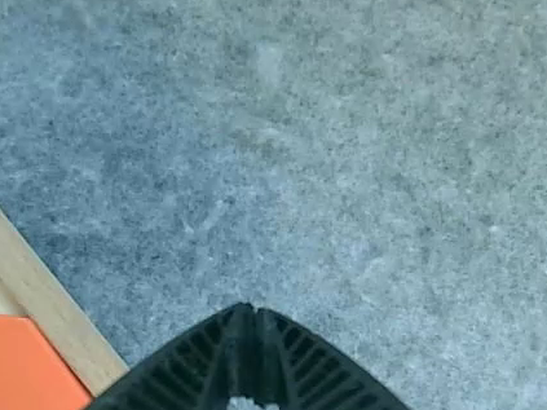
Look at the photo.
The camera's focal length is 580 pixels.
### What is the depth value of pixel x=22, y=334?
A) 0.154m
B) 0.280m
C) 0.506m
A

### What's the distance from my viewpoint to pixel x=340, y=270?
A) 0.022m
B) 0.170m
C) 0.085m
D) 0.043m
B

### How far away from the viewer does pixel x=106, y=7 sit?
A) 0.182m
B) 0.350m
A

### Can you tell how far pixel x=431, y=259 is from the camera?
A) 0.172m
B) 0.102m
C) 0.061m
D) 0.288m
A

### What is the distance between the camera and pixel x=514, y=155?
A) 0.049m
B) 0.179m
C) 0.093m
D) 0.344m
B

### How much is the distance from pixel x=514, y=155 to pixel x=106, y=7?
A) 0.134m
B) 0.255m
A

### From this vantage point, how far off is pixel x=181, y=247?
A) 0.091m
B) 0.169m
B

